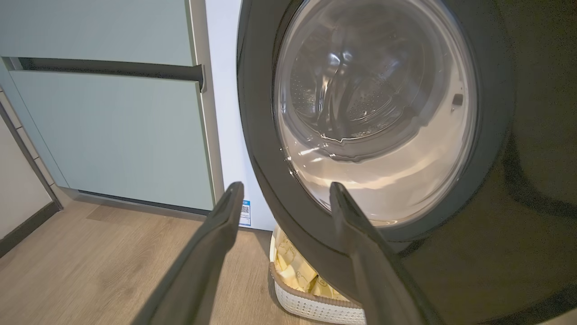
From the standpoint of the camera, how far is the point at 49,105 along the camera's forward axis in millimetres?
533

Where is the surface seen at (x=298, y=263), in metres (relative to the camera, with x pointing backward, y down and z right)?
(-0.484, 0.229, 0.025)

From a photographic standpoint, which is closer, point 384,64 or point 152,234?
point 384,64

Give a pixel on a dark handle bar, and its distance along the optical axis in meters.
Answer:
(108, 69), 0.465 meters

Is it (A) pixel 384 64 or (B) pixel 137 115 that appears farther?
(B) pixel 137 115

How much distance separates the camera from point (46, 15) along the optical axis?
0.411m

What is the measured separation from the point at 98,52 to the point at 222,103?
27.7 centimetres

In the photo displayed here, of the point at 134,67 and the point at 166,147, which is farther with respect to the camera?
the point at 166,147

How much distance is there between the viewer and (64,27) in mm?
421

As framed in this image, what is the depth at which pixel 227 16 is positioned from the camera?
379mm

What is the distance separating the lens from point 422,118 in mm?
440

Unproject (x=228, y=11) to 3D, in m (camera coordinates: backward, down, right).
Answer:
(-0.374, -0.252, -0.101)

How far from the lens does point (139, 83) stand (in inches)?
18.50

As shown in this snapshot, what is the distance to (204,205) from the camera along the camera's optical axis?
0.667m

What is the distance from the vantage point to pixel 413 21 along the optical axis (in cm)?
35.3

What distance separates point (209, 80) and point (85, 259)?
644 millimetres

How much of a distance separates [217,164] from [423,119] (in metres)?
0.485

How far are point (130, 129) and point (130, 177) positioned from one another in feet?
0.572
